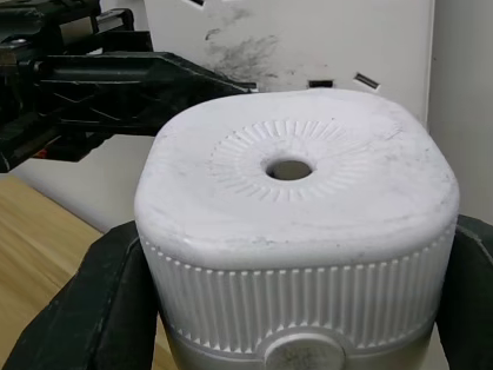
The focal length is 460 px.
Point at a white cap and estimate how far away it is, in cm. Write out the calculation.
Location: (300, 286)
Edges: (148, 261), (452, 239)
Apparent span = sqrt((452 - 148)^2 + (261 - 239)^2) = 305 px
True span: about 5.0 cm
Depth = focal length * true span / apparent span = 460 * 5.0 / 305 = 7.5 cm
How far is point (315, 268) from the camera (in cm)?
6.7
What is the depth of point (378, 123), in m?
0.096
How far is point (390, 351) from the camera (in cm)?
7.7
